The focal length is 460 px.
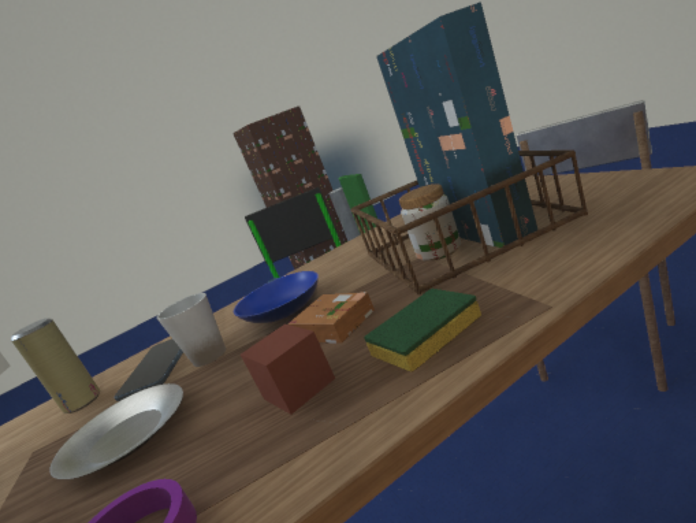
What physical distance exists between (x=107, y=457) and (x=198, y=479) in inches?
6.19

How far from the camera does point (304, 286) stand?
758 mm

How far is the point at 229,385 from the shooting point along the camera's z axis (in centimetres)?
56.1

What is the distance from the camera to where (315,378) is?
46.6cm

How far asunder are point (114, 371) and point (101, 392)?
2.68 inches

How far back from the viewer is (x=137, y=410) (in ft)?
1.90

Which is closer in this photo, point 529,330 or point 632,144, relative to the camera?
point 529,330

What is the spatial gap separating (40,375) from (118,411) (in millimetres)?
154

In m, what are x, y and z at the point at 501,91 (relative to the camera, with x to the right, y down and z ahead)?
(0.196, -0.217, 0.574)

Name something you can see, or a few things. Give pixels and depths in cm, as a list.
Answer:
- sponge [423, 327]: 45.5 cm
- can [56, 364]: 65.0 cm
- box [458, 121]: 58.9 cm

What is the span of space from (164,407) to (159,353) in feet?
0.67

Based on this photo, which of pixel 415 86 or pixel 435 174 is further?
pixel 435 174

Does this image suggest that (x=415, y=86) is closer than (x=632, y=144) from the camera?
Yes

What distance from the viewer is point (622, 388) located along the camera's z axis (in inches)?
58.73

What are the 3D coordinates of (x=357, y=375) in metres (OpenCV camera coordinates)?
(0.010, 0.118, 0.469)

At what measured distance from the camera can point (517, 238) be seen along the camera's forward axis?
0.62m

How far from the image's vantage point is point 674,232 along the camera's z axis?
0.50 m

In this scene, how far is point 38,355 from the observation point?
639mm
